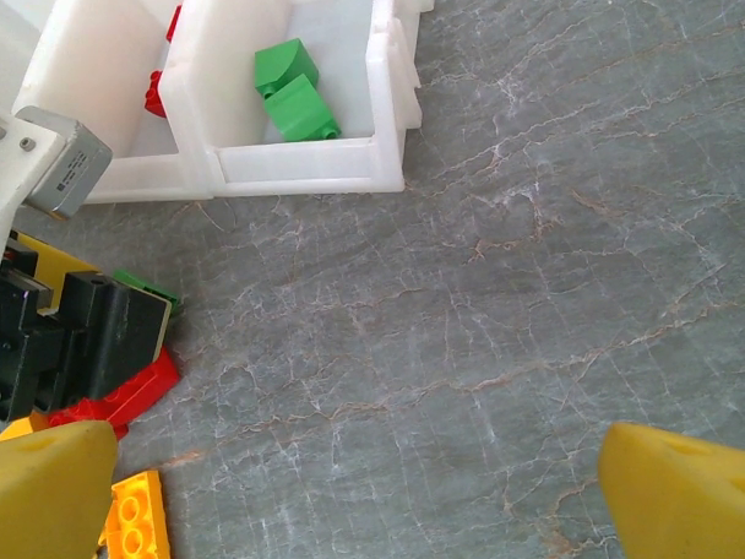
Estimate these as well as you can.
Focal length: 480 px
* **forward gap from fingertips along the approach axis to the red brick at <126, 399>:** 14.3 centimeters
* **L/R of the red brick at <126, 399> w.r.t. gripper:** left
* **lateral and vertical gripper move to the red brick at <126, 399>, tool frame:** 13.3 centimeters to the left, 11.5 centimeters down
